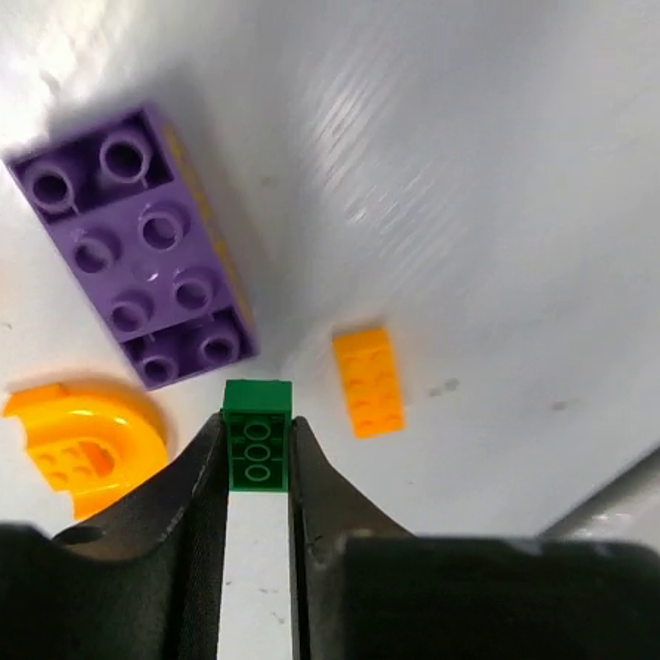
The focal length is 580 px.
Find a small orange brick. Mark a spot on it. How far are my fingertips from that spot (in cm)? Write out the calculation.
Where the fingertips would meet: pixel (259, 426), depth ≈ 14.9 cm
Small orange brick: pixel (369, 378), depth ≈ 16.4 cm
Forward = object depth - fingertip depth = 16.4 - 14.9 = 1.5 cm
Right of the fingertips ≈ 3.0 cm
Down from the fingertips ≈ -1.2 cm
Straight-line distance = √(forward² + right² + down²) = √(1.5² + 3.0² + (-1.2)²) = 3.6 cm
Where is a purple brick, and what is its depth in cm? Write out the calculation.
Position in the image: (139, 265)
Edges: (81, 129), (203, 372)
Apparent size = √((203 - 81)² + (372 - 129)²) = 272 px
Physical size ≈ 6.1 cm
Distance = focal length × physical size / apparent size = 580 × 6.1 / 272 = 13.0 cm
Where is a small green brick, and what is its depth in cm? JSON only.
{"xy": [259, 434], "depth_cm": 13.6}
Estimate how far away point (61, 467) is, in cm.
17.6
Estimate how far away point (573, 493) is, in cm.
21.1
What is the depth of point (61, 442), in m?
0.17
